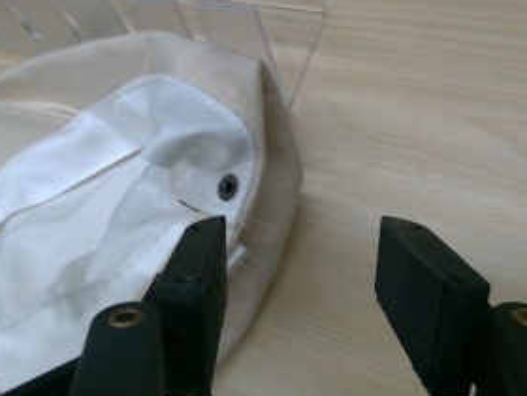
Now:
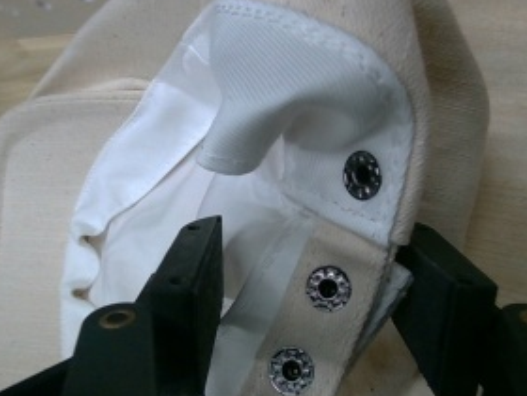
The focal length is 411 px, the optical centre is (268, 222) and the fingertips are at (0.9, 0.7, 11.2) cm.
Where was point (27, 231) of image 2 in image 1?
out of view
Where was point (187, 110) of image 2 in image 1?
[107, 139]
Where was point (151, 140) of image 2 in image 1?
[68, 155]
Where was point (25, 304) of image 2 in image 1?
out of view
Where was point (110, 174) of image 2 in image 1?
[20, 176]
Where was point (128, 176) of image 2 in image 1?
[39, 180]
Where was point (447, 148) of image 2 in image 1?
[278, 191]
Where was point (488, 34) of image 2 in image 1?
[312, 139]
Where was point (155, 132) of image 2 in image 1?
[74, 150]
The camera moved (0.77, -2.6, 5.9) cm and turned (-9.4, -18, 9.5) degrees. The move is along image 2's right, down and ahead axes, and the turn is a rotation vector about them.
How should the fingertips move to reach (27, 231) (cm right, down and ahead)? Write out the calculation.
Same point in image 1: out of view, so can't triangulate
Depth: about 23.1 cm
Right of the camera: about -13.7 cm
Down from the camera: about 0.5 cm
From the fingertips = (right, down, depth) - fingertips = (-13.7, 0.5, 23.1) - (0.9, 0.7, 11.2) = (-14.6, -0.2, 11.9) cm
Would closing now pinch that exact spot? no
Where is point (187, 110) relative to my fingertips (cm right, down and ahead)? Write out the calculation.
Same point in image 1: (107, 139)
Lens distortion: small
Without the rotation = (107, 139) rotated by (9.4, 18, -9.5) degrees = (223, 92)
Shift in x = 223 - 187 = 36 px
Pixels from centre = 223 - 268 = -45 px
Depth = (focal length * move right - pixels from centre * move ahead) / shift = (411 * 0.77 - (-45) * 5.9) / 36 = (316.47 - (-265.5)) / 36 = 581.97 / 36 = 16.2 cm
Right of the camera = (x - centre x) * depth / focal length = (187 - 268) * 16.2 / 411 = -3.2 cm
Down from the camera = (y - centre y) * depth / focal length = (110 - 222) * 16.2 / 411 = -4.4 cm
From the fingertips = (right, down, depth) - fingertips = (-3.2, -4.4, 16.2) - (0.9, 0.7, 11.2) = (-4.1, -5.1, 5.0) cm
Would closing now pinch that exact spot? no
